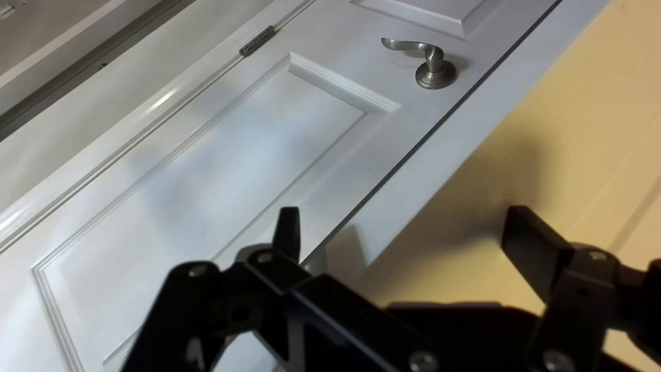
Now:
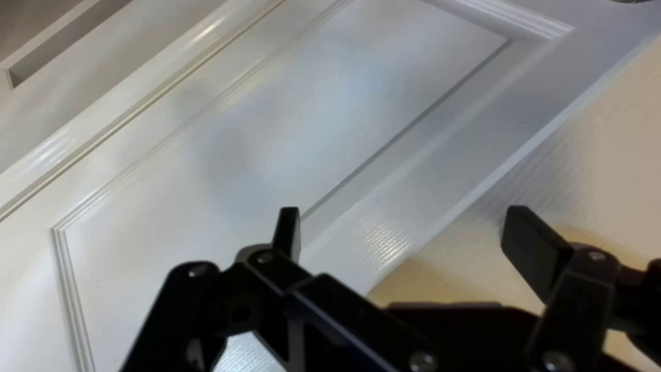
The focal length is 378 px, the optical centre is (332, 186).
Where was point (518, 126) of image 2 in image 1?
[367, 170]
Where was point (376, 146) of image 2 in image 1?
[282, 188]
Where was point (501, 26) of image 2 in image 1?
[362, 102]
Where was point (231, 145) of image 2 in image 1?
[178, 194]
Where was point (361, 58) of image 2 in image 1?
[272, 125]
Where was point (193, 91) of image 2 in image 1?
[146, 154]
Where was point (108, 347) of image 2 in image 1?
[92, 348]
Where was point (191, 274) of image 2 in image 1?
on the gripper
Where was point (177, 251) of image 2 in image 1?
[141, 274]
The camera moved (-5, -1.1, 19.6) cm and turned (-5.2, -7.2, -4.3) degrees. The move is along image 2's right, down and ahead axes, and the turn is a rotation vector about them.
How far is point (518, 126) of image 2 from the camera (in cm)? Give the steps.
In image 1: (367, 170)
Lens distortion: small
With the camera's turn undone = (367, 170) rotated by (5.2, 7.2, 4.3) degrees = (419, 139)
Shift in x = 419 - 518 = -99 px
Pixels from centre = 419 - 332 = 87 px
Depth = (focal length · move right - pixels from centre · move ahead) / shift = (378 · (-5) - 87 · 19.6) / (-99) = (-1890 - 1705.2) / (-99) = -3595.2 / (-99) = 36.3 cm
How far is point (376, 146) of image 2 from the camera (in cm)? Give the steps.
In image 1: (282, 188)
Lens distortion: small
With the camera's turn undone = (282, 188) rotated by (5.2, 7.2, 4.3) degrees = (331, 152)
Shift in x = 331 - 376 = -45 px
Pixels from centre = 331 - 332 = -1 px
Depth = (focal length · move right - pixels from centre · move ahead) / shift = (378 · (-5) - (-1) · 19.6) / (-45) = (-1890 - (-19.6)) / (-45) = -1870.4 / (-45) = 41.6 cm
